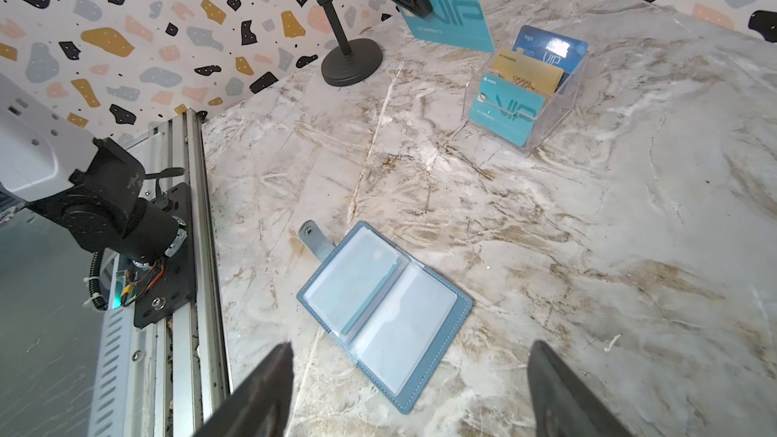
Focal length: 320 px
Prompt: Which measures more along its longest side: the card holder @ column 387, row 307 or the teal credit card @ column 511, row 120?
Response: the card holder

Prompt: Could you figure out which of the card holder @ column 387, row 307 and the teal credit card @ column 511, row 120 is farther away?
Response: the teal credit card

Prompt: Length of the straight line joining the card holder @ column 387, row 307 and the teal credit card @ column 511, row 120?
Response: 24.0 cm

